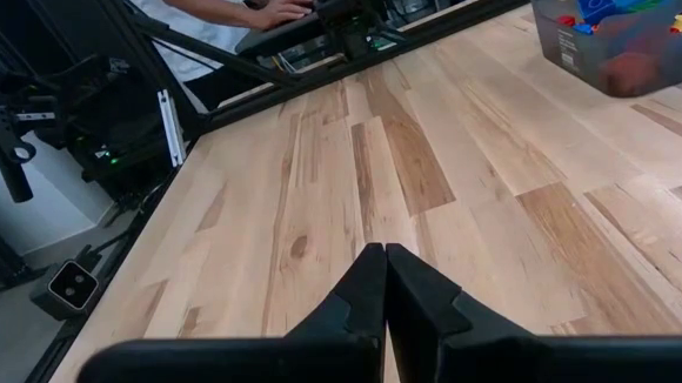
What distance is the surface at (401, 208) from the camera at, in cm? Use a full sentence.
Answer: Measured from the camera, the surface at (401, 208) is 36.1cm away.
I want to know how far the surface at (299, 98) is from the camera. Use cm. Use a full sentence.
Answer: From the lens, the surface at (299, 98) is about 74.9cm away.
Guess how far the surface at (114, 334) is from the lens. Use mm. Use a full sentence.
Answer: The surface at (114, 334) appears at a camera distance of 382mm.
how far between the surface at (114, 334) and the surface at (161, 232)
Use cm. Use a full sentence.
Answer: Taking depth into account, the surface at (114, 334) and the surface at (161, 232) are 16.7cm apart.
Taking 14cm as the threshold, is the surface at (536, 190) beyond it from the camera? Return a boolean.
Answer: true
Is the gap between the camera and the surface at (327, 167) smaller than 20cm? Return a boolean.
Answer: false
